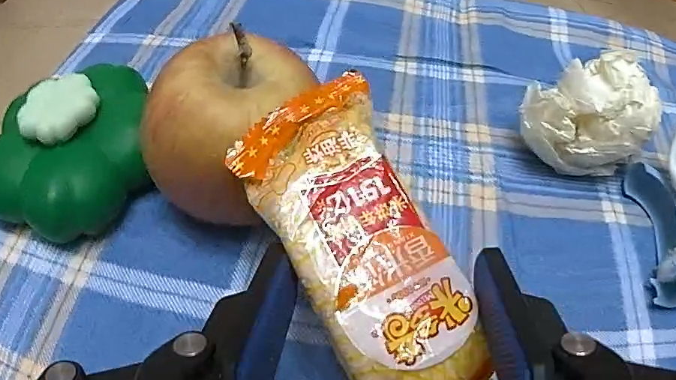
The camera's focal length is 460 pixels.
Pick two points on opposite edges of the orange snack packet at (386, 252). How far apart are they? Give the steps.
Physical size ≈ 3.5 cm
Opposite edges: (306, 291), (431, 231)
Size in the image = √((431 − 306)² + (291 − 231)²) = 139 px
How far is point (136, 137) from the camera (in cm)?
16.3
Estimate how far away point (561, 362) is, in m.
0.072
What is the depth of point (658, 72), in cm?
28.9
